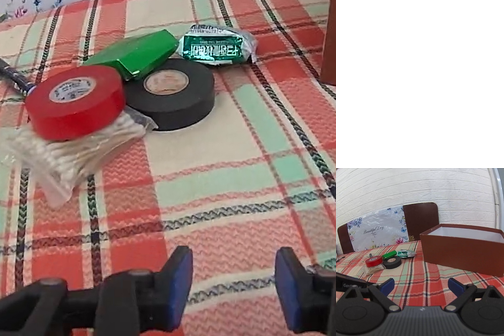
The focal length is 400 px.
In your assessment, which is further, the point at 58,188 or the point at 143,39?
the point at 143,39

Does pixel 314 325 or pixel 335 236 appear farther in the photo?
pixel 335 236

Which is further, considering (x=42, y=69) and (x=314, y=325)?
(x=42, y=69)

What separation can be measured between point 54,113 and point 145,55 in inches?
3.69

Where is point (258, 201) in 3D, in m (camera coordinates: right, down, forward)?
(0.055, 0.021, 0.238)

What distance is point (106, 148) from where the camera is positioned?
0.875 feet

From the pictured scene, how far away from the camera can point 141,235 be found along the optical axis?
0.23 metres

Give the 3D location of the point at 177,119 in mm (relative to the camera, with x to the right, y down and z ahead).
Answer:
(7, -35, 289)

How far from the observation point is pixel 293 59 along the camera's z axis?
0.34 m

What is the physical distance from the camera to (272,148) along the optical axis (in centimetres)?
26.9

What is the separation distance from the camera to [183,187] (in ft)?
0.83

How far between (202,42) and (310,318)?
277mm

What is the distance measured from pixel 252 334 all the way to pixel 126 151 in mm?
154

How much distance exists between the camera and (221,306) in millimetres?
194

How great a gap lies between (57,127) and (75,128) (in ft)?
0.04

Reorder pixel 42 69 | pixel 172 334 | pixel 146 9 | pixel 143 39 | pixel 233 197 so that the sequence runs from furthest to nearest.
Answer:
pixel 146 9, pixel 42 69, pixel 143 39, pixel 233 197, pixel 172 334

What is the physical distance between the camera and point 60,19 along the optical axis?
44.6cm

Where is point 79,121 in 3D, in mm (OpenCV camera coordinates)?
(-58, -30, 255)

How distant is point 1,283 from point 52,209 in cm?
5.9

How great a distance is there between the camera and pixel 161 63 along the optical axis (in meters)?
0.33

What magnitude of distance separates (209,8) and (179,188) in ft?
0.85

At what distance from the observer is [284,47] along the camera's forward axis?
359 millimetres

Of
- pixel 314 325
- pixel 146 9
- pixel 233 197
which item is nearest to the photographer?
pixel 314 325
